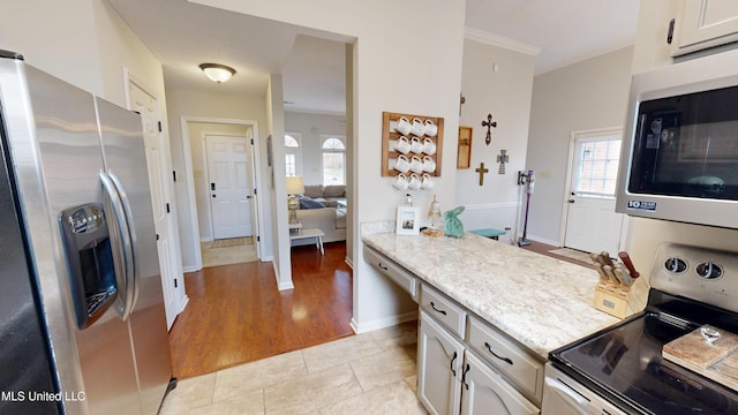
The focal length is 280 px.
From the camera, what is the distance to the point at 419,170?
2316 millimetres

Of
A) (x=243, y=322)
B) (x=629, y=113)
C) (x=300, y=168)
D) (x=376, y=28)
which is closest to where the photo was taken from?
(x=629, y=113)

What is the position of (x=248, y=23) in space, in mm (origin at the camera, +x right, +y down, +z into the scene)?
(-807, -1231, 1867)

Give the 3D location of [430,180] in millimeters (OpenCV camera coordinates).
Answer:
(527, -231, 2383)

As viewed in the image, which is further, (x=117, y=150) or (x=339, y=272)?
(x=339, y=272)

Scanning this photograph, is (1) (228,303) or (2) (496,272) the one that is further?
(1) (228,303)

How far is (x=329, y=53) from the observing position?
138 inches

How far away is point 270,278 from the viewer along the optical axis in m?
3.57

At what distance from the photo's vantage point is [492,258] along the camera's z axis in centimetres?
166

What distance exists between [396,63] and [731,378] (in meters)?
2.24

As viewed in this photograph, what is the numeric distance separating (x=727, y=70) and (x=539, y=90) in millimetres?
5394

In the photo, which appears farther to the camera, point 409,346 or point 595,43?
point 595,43

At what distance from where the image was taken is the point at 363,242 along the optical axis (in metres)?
2.24

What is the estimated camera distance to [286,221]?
10.4ft

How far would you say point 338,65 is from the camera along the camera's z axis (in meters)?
3.92

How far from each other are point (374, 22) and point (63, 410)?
2.53 m

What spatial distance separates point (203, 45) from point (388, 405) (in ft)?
9.62

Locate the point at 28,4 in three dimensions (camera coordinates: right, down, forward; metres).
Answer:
(-1.65, -0.99, 1.35)

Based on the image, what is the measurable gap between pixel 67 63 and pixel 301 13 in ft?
4.34

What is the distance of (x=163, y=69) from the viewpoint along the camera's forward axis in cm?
279

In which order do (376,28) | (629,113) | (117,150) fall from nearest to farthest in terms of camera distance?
(629,113) < (117,150) < (376,28)

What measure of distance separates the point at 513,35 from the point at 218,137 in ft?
15.9

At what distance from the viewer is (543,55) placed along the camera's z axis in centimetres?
432
